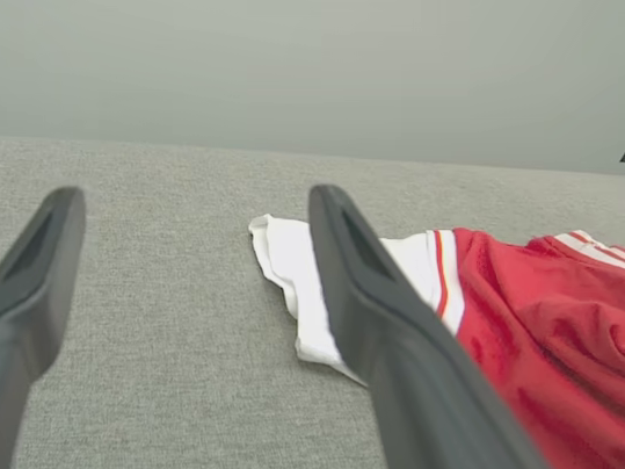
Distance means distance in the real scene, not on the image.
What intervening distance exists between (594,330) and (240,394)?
150mm

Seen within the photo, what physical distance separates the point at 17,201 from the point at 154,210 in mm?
87

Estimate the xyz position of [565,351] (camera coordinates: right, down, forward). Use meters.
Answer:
(0.103, 0.048, 0.276)

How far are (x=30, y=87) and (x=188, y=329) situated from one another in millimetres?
466

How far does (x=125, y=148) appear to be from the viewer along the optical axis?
42.9 centimetres

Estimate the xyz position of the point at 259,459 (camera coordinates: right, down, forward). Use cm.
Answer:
(-2.3, 9.2, 24.4)

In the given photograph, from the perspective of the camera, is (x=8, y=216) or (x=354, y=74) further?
(x=354, y=74)

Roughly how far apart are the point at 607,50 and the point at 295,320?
0.701 meters

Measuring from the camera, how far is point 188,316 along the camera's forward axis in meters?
0.291

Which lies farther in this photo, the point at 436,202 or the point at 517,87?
the point at 517,87

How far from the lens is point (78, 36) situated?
1.906ft

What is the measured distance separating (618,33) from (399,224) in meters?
0.563

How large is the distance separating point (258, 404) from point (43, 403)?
9.4 centimetres

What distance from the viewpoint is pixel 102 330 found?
266mm

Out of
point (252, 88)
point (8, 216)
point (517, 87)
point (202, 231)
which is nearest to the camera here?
point (8, 216)

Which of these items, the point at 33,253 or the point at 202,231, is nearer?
the point at 33,253

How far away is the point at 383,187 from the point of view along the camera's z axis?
0.477 metres

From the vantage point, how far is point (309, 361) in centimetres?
28.7

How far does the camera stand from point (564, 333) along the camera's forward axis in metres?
0.282

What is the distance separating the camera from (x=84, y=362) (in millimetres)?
248

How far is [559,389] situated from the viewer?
0.269 m

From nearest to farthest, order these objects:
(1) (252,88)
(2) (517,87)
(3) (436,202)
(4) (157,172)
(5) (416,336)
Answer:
1. (5) (416,336)
2. (4) (157,172)
3. (3) (436,202)
4. (1) (252,88)
5. (2) (517,87)

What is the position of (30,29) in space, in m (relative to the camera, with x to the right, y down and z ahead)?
(-0.307, -0.227, 0.559)
